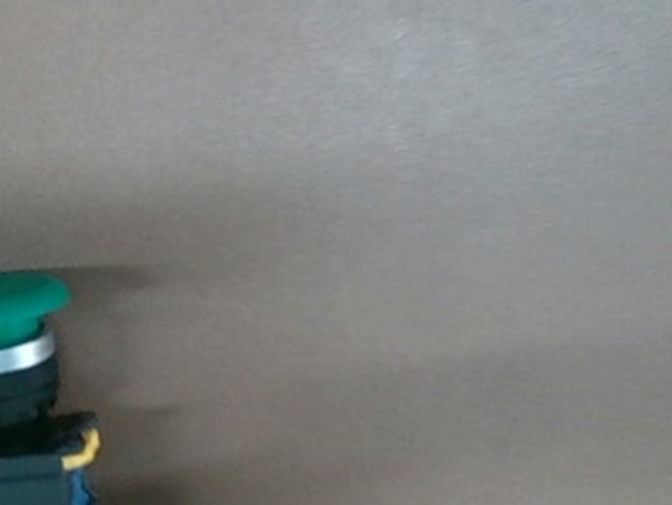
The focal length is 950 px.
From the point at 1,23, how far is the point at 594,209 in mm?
159

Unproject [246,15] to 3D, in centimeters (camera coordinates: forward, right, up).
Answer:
(23.8, -2.3, 6.0)

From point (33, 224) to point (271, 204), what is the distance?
2.43 inches

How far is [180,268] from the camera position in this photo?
0.24 m

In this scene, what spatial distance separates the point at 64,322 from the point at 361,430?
8.3cm

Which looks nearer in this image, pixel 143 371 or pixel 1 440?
pixel 1 440

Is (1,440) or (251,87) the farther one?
(251,87)

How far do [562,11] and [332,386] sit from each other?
4.42 inches

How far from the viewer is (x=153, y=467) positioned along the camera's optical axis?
0.25 m

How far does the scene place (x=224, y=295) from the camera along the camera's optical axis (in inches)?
9.68

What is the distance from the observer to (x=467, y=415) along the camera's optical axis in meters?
0.26

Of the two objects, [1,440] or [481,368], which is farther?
[481,368]

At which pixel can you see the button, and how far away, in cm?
[1,444], 21.8 cm

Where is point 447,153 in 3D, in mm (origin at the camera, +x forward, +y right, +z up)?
(247, 28, 25)

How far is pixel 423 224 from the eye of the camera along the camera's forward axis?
249mm

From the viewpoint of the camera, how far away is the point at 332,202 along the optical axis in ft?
0.81

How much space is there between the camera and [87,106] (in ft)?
0.78

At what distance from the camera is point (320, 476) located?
25.4 cm
